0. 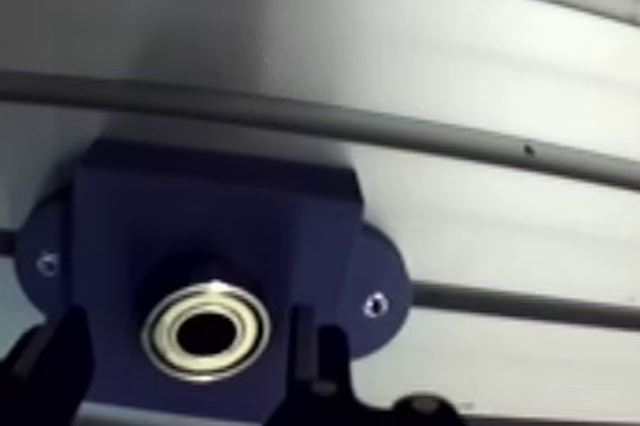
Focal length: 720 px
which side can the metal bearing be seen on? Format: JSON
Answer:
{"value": "left"}
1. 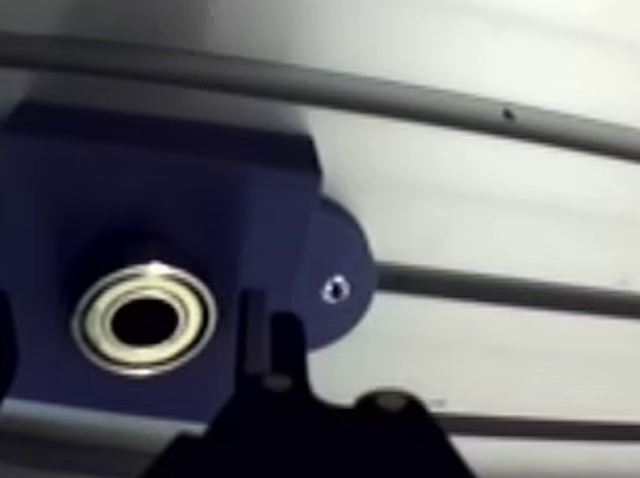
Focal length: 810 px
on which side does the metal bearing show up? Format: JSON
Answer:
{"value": "left"}
